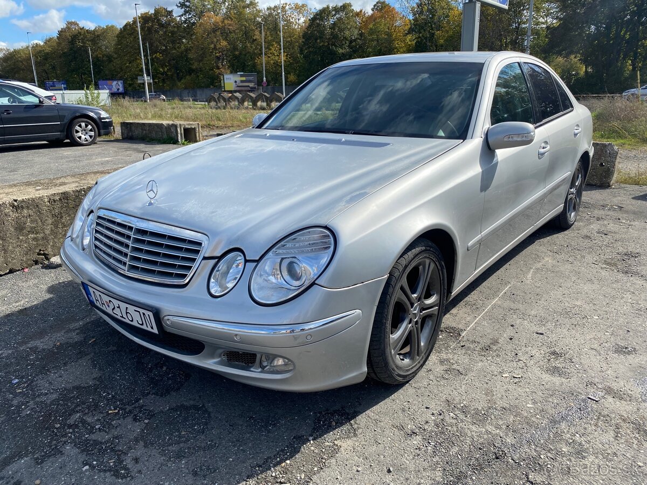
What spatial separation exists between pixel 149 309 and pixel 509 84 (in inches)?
110

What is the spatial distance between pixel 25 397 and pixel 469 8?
7257mm

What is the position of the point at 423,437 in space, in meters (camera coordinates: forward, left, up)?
(2.14, -0.44, -0.85)

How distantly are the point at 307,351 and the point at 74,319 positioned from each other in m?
2.09

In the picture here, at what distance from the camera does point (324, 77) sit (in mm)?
3975

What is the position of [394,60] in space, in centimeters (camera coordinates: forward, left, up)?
(366, -53, 136)

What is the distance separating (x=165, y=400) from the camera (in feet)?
7.89

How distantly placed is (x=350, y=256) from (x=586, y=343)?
5.90 feet

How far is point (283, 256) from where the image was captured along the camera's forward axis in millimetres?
1962

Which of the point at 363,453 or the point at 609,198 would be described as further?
the point at 609,198

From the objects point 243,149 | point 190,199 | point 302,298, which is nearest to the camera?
point 302,298

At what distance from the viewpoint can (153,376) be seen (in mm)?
2604

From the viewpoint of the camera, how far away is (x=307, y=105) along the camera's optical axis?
12.3 ft

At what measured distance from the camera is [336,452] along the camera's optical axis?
206 cm

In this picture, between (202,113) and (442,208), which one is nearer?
(442,208)

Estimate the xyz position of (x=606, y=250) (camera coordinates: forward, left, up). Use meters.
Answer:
(4.42, -2.55, -0.08)

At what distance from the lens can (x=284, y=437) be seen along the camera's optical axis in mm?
2158

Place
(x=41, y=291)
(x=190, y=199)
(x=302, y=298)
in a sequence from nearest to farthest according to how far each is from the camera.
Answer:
(x=302, y=298) → (x=190, y=199) → (x=41, y=291)

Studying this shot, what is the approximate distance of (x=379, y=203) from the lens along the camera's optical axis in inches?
84.7

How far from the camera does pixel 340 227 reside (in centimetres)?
199

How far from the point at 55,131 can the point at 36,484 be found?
11100mm

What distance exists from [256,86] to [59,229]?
186 feet

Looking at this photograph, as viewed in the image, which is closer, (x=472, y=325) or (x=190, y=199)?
(x=190, y=199)
